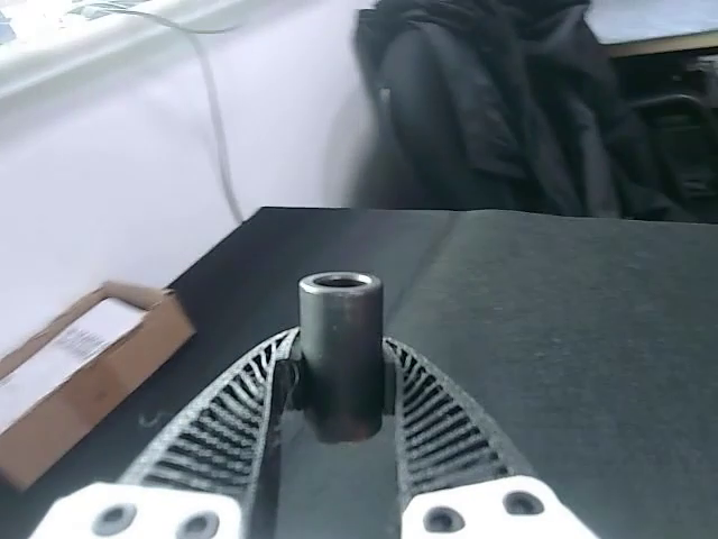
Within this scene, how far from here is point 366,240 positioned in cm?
52.7

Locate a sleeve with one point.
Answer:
(340, 302)

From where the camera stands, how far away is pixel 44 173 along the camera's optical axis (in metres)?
0.497

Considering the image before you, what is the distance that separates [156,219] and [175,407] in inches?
10.22

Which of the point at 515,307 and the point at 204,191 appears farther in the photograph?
the point at 204,191

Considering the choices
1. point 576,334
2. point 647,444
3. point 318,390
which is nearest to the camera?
point 318,390

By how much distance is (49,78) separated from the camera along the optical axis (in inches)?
19.40

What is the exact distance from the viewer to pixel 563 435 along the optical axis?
0.300 meters

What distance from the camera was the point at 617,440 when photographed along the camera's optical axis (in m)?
0.288

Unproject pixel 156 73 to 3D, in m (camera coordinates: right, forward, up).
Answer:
(-0.221, 0.575, 0.211)

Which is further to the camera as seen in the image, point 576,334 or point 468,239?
point 468,239

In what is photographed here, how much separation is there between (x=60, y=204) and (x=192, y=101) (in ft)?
0.646

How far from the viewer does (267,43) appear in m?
0.692

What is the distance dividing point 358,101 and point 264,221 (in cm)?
32.8

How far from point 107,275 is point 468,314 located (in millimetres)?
388

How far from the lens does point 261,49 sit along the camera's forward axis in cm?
68.5

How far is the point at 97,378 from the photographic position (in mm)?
431

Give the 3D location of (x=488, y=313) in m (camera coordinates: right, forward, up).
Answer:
(0.104, 0.392, -0.040)
